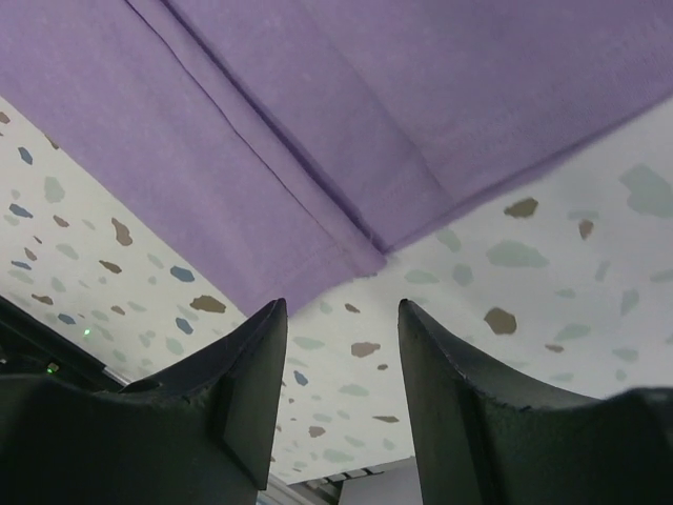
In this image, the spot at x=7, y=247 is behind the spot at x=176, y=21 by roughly 12.5 cm.
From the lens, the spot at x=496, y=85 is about 13.9 cm away.
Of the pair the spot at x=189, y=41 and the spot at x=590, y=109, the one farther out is the spot at x=189, y=41.
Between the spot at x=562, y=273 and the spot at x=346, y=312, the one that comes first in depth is the spot at x=562, y=273.
